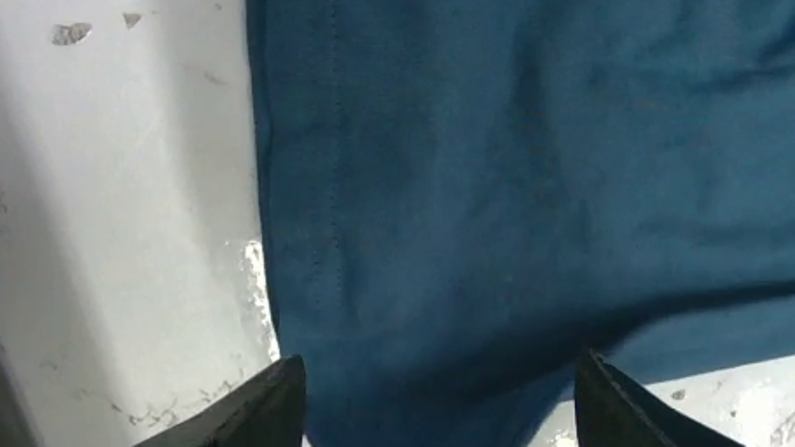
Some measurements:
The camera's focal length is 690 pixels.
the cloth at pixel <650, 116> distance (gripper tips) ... 10.9cm.
